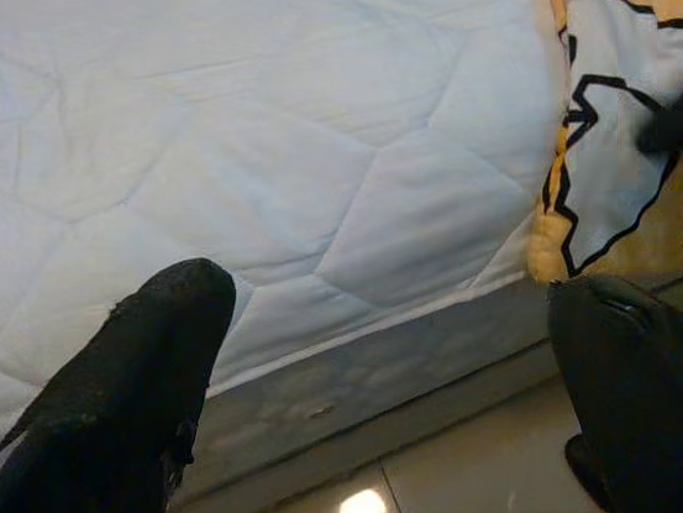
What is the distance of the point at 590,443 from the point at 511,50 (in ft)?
0.915

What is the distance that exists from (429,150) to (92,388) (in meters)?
0.258

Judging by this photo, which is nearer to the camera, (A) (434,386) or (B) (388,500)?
(A) (434,386)

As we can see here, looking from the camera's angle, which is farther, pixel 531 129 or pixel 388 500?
pixel 388 500

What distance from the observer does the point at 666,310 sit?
7.6cm

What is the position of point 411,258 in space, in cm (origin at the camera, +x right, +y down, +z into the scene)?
(4.3, 0.2, 30.2)

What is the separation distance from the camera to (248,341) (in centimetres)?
29.6

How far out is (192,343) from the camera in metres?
0.080

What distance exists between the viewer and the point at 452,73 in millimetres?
302

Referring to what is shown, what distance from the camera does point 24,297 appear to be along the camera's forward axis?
27.9 cm

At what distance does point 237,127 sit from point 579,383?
26.3 centimetres

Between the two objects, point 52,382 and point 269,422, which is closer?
point 52,382

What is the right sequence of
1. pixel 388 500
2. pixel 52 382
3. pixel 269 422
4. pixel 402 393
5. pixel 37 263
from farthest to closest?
pixel 388 500
pixel 402 393
pixel 269 422
pixel 37 263
pixel 52 382

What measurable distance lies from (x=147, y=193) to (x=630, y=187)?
0.967 ft

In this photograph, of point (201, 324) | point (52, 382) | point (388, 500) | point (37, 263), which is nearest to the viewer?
point (52, 382)

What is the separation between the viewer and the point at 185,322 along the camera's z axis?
79mm

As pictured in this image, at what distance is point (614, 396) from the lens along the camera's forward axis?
76 mm

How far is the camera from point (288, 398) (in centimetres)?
36.7

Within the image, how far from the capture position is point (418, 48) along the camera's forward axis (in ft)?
1.025

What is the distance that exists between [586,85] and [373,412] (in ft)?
1.109

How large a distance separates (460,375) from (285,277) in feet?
0.898

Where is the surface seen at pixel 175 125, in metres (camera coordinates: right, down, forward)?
(-0.103, -0.081, 0.310)

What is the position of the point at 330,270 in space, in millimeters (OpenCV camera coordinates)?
(-6, 8, 293)
